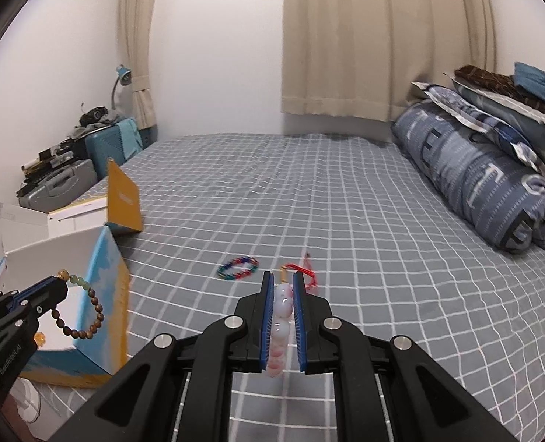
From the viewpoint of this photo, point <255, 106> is 112 cm away.
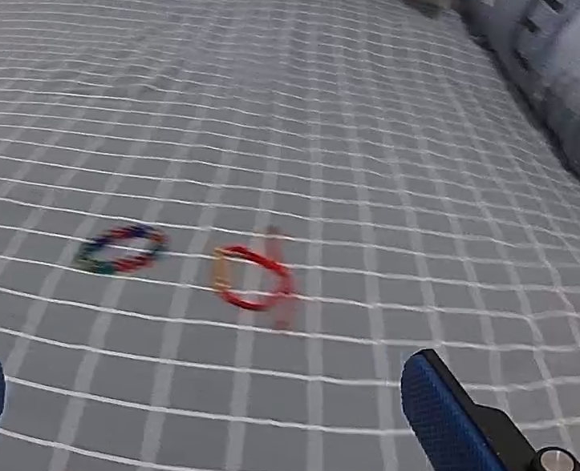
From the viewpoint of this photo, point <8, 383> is 27 cm away.
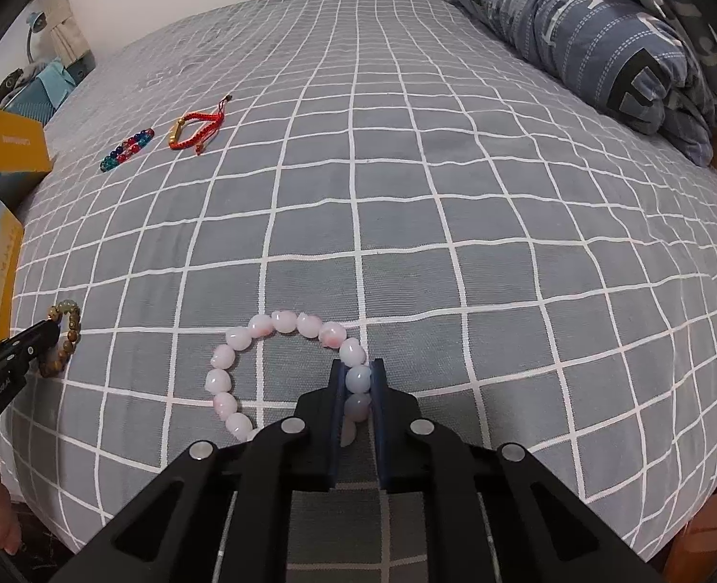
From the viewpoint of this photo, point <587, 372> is 11 cm away.
